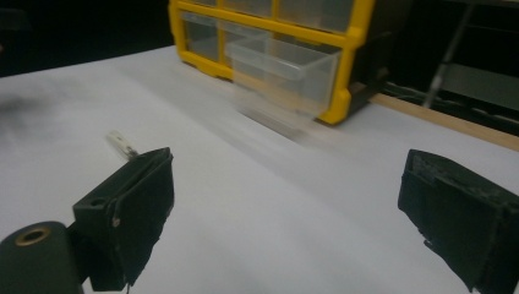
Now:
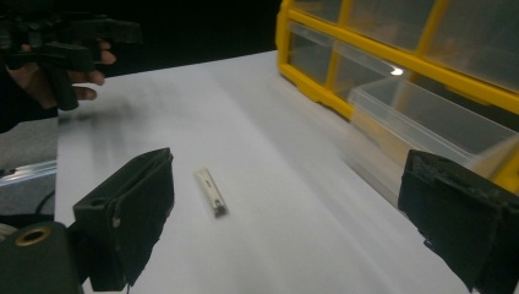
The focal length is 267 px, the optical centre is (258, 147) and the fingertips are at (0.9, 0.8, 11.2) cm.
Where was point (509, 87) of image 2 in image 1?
[330, 29]
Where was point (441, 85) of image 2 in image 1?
[292, 37]
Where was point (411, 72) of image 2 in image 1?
[272, 32]
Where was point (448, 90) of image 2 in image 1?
[297, 40]
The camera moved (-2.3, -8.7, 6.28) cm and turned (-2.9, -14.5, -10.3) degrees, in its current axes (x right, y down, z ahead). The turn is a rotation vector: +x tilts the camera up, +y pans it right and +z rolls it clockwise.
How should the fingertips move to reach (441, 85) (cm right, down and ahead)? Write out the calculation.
In image 1: (292, 37)
Lens distortion: small
With the camera's turn undone = (292, 37) rotated by (2.9, 14.5, 10.3) degrees = (389, 27)
Shift in y = 27 - 85 = -58 px
Pixels from centre = 27 - 147 = -120 px
Depth = (focal length * move down - pixels from centre * move ahead) / shift = (267 * (-8.7) - (-120) * 6.28) / (-58) = (-2322.9 - (-753.6)) / (-58) = -1569.3 / (-58) = 27.1 cm
Right of the camera ≈ 18.8 cm
Down from the camera ≈ -6.4 cm
Offset = (right, down, depth) - fingertips = (18.8, -6.4, 27.1) - (0.9, 0.8, 11.2) = (17.9, -7.2, 15.9) cm
Between the fingers? no
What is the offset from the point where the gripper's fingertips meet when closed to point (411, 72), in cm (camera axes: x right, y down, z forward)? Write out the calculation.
In image 1: (272, 32)
Lens distortion: small
With the camera's turn undone = (272, 32) rotated by (2.9, 14.5, 10.3) degrees = (367, 19)
Shift in y = 19 - 72 = -53 px
Pixels from centre = 19 - 147 = -128 px
Depth = (focal length * move down - pixels from centre * move ahead) / shift = (267 * (-8.7) - (-128) * 6.28) / (-53) = (-2322.9 - (-803.84)) / (-53) = -1519.06 / (-53) = 28.7 cm
Right of the camera ≈ 16.7 cm
Down from the camera ≈ -8.1 cm
Offset = (right, down, depth) - fingertips = (16.7, -8.1, 28.7) - (0.9, 0.8, 11.2) = (15.8, -8.9, 17.5) cm
Between the fingers? no
